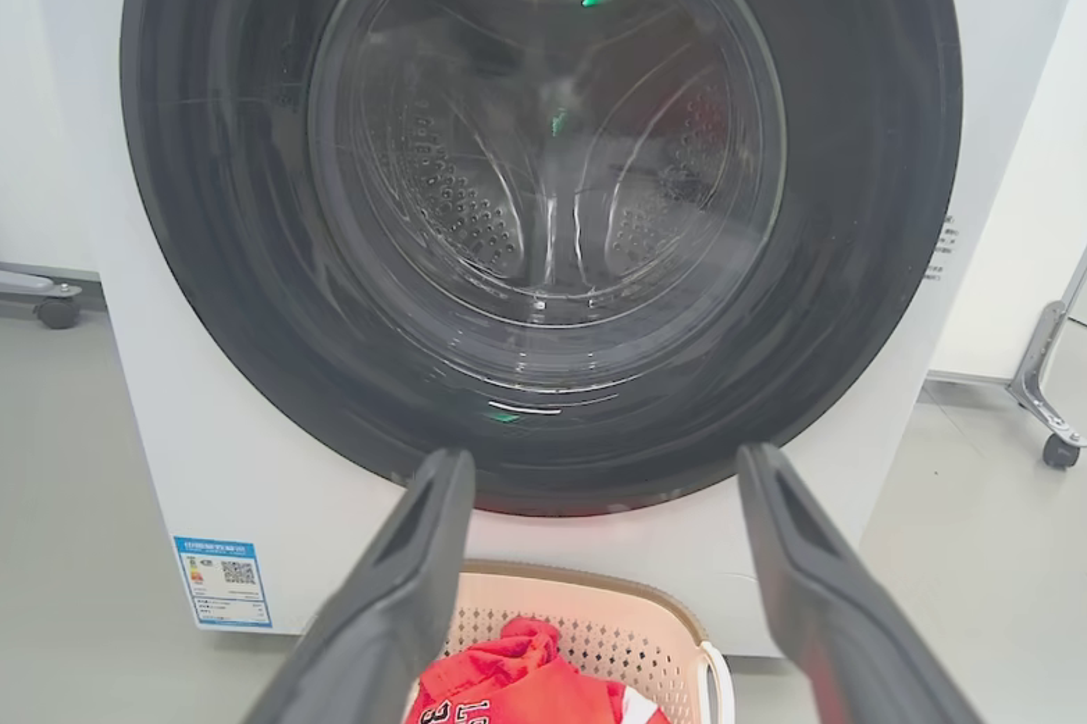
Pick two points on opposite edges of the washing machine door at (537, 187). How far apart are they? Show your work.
Real span ≈ 48.6 cm
Opposite edges: (139, 187), (950, 187)
Apparent span = 950 - 139 = 811 px
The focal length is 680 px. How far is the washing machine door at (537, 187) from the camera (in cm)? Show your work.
Distance from the camera = focal length × real span / apparent span = 680 × 48.6 / 811 = 40.7 cm
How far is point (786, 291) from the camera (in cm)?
43.8
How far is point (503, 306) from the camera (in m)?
0.49
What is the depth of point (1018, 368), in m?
1.18
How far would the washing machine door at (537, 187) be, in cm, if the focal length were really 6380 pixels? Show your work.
Distance from the camera = focal length × real span / apparent span = 6380 × 48.6 / 811 = 382.3 cm
